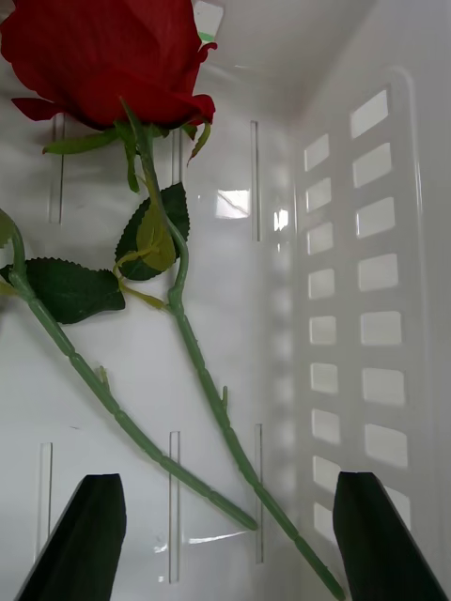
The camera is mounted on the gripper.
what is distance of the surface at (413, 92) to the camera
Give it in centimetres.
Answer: 15.6 centimetres
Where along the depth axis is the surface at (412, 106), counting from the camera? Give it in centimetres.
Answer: 15.6 centimetres
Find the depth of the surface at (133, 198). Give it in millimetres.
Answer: 196 millimetres
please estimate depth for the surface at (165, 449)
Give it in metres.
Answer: 0.190 metres
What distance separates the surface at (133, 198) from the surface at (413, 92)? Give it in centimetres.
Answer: 13.9 centimetres
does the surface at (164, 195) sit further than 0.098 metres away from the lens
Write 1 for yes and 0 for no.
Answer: 1
